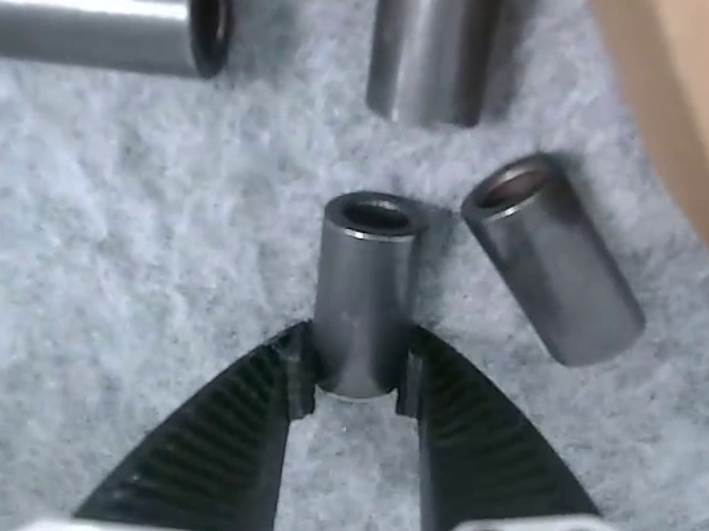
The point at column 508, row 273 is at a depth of 0.096 m.
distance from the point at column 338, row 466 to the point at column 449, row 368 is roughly 0.045 m
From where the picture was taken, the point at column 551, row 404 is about 0.126 m away.
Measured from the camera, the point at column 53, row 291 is 0.121 m away.
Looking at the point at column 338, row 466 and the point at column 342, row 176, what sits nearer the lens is the point at column 342, row 176.
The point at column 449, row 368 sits 0.108 m from the camera.
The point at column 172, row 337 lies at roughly 0.124 m from the camera.
